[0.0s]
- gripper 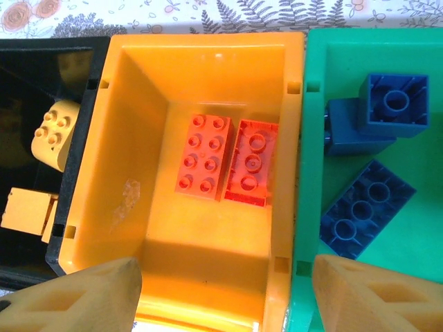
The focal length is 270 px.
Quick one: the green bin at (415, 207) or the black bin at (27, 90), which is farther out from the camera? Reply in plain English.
Comparing the black bin at (27, 90) with the green bin at (415, 207), the object at greater depth is the black bin.

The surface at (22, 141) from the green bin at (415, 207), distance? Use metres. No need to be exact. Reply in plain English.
From the surface at (22, 141) to the green bin at (415, 207) it is 0.32m.

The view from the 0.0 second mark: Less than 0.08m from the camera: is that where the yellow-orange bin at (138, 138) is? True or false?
False

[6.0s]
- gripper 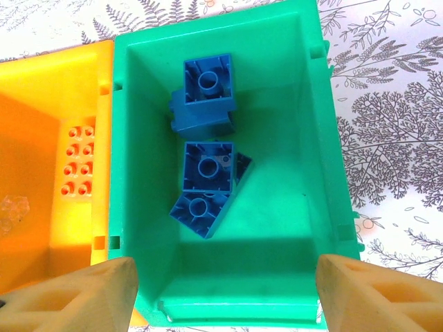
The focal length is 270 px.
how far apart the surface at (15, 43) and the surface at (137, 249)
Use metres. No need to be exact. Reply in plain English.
Taking depth into account, the surface at (15, 43) and the surface at (137, 249) are 0.30m apart.

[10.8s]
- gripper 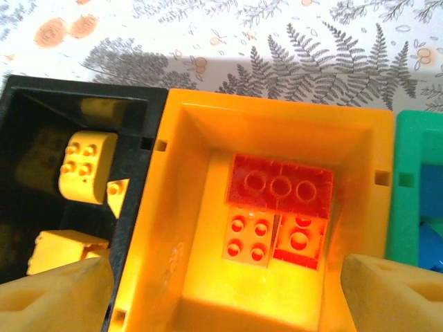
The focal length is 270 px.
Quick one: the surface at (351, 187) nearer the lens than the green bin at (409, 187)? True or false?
False

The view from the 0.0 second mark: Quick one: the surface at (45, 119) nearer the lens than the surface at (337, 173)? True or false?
False

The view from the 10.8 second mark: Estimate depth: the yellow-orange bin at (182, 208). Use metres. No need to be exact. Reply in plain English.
The yellow-orange bin at (182, 208) sits 0.17m from the camera.

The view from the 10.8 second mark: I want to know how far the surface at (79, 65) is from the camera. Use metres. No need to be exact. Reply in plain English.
Looking through the camera, the surface at (79, 65) is about 0.27m away.

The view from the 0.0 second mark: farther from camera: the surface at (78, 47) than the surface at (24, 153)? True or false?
False

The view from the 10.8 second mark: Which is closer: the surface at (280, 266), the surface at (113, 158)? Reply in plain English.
Of the surface at (280, 266) and the surface at (113, 158), the one in front from the camera's view is the surface at (280, 266).

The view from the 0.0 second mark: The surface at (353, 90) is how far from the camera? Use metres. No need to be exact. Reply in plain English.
The surface at (353, 90) sits 0.18m from the camera.

